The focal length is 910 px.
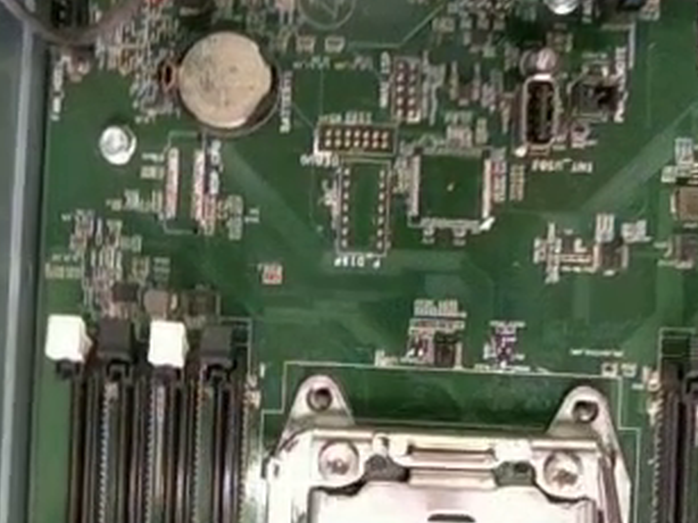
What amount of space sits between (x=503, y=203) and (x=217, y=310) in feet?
0.214

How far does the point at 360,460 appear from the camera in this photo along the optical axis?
0.189 m

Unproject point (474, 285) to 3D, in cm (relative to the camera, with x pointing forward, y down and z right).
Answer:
(19.2, 0.5, 2.6)

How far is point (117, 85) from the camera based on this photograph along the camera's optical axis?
19.5 centimetres

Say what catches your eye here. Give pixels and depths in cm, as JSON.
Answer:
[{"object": "cover", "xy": [442, 465], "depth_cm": 18.9}]

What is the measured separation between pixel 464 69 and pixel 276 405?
0.082m

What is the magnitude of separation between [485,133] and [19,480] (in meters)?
0.123

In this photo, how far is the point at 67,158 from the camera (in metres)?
0.196

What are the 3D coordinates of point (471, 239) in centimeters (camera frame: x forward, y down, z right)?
(19.1, -0.5, 2.6)

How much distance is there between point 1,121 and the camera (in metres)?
0.182

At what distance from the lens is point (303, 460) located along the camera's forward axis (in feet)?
0.630

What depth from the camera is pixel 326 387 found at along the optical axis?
19.3cm

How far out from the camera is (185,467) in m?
0.194

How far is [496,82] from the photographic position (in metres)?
0.189

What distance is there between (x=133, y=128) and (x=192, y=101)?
1.6cm
